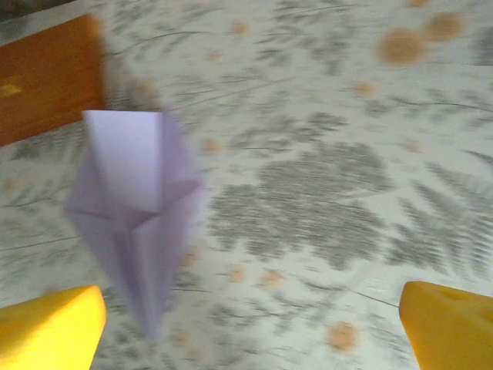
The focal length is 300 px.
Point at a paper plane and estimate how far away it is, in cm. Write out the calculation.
Pixel: (139, 216)
Edge pixels: (117, 291), (153, 111)
Size in pixels = √((153 - 117)² + (291 - 111)²) = 184 px
Physical size ≈ 16.9 cm
Distance from the camera = focal length · physical size / size in pixels = 300 · 16.9 / 184 = 27.6 cm
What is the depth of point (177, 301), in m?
0.254
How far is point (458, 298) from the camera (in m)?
0.077
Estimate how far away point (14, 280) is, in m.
0.290
